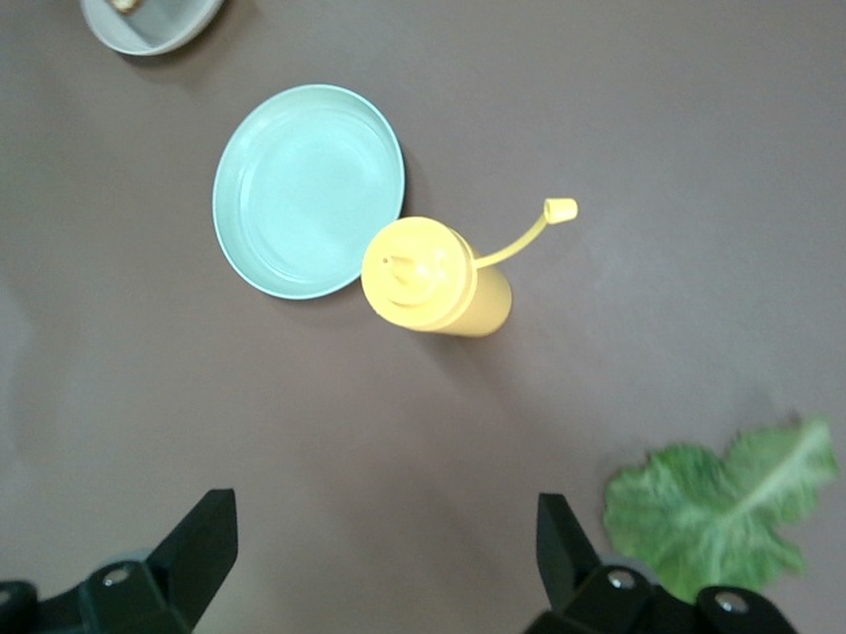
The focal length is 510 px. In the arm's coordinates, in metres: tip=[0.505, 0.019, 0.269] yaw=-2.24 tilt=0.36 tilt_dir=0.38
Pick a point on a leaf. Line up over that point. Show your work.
Leaf: at (694, 514)
Going straight down, the gripper lands at: (511, 409)
Offset right in the picture ≈ 0.131 m
Offset up in the picture ≈ -0.069 m
Picture right, in the arm's axes = (cos(yaw), sin(yaw)) = (cos(-2.24), sin(-2.24)) = (-0.620, -0.784)
Picture up, in the arm's axes = (-sin(yaw), cos(yaw)) = (0.784, -0.620)
Move = offset right × picture right + offset up × picture up = 0.131 × (-0.620, -0.784) + (-0.069) × (0.784, -0.620) = (-0.135, -0.060) m
Target = tip + move = (0.505, 0.019) + (-0.135, -0.060) = (0.370, -0.041) m
Length of the move = √((-0.135)² + (-0.060)²) = 0.148 m
Already lined up (within 0.02 m)? 0.148 ≥ 0.02, so no
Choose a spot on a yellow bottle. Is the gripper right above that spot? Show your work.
Yellow bottle: at (427, 283)
Going straight down, the gripper lands at: (511, 409)
Offset right in the picture ≈ -0.019 m
Offset up in the picture ≈ 0.085 m
Picture right, in the arm's axes = (cos(yaw), sin(yaw)) = (cos(-2.24), sin(-2.24)) = (-0.620, -0.784)
Picture up, in the arm's axes = (-sin(yaw), cos(yaw)) = (0.784, -0.620)
Move = offset right × picture right + offset up × picture up = -0.019 × (-0.620, -0.784) + 0.085 × (0.784, -0.620) = (0.078, -0.038) m
Target = tip + move = (0.505, 0.019) + (0.078, -0.038) = (0.583, -0.019) m
Length of the move = √(0.078² + (-0.038)²) = 0.087 m
Lined up (within 0.02 m)? 0.087 ≥ 0.02, so no
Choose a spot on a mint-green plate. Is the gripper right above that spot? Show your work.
Mint-green plate: at (309, 181)
Going straight down, the gripper lands at: (511, 409)
Offset right in the picture ≈ -0.185 m
Offset up in the picture ≈ 0.210 m
Picture right, in the arm's axes = (cos(yaw), sin(yaw)) = (cos(-2.24), sin(-2.24)) = (-0.620, -0.784)
Picture up, in the arm's axes = (-sin(yaw), cos(yaw)) = (0.784, -0.620)
Move = offset right × picture right + offset up × picture up = -0.185 × (-0.620, -0.784) + 0.210 × (0.784, -0.620) = (0.279, 0.015) m
Target = tip + move = (0.505, 0.019) + (0.279, 0.015) = (0.784, 0.034) m
Length of the move = √(0.279² + 0.015²) = 0.279 m
Lined up (within 0.02 m)? 0.279 ≥ 0.02, so no
